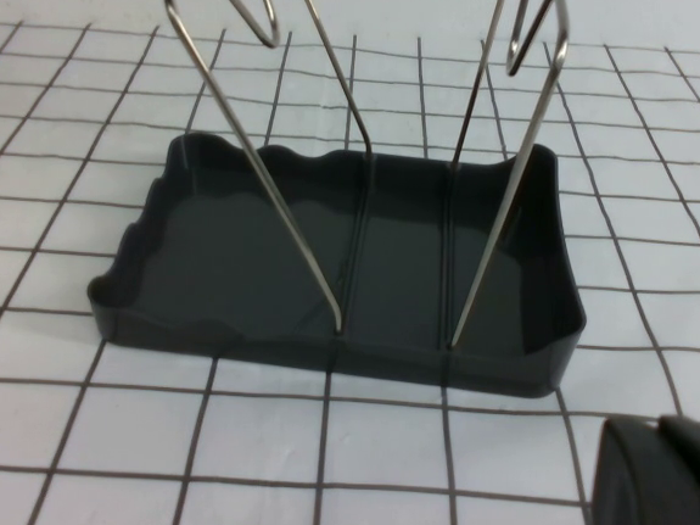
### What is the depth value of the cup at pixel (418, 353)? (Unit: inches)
not in this picture

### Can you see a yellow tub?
no

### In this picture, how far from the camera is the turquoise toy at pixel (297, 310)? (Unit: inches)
can't see any turquoise toy

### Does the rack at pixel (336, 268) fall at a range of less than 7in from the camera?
no

